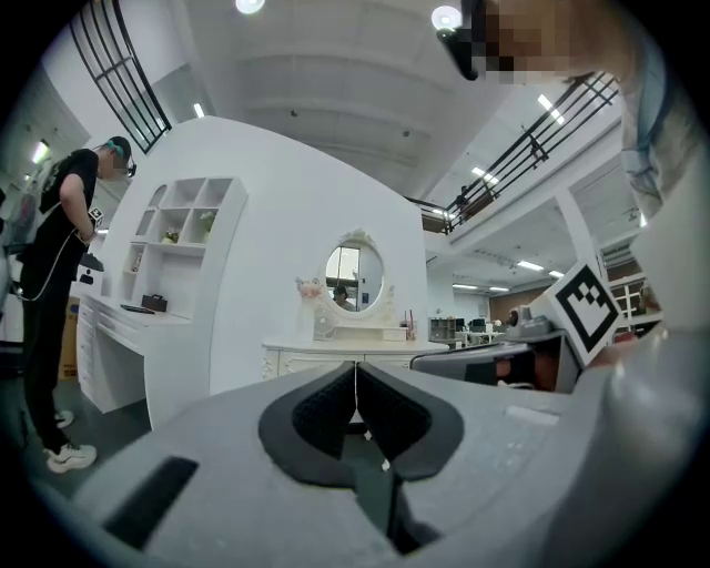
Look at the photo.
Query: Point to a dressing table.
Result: column 334, row 356
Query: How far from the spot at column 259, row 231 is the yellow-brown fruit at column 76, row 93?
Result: The camera can't see the yellow-brown fruit from here.
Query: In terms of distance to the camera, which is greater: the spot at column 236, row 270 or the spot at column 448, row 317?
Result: the spot at column 448, row 317
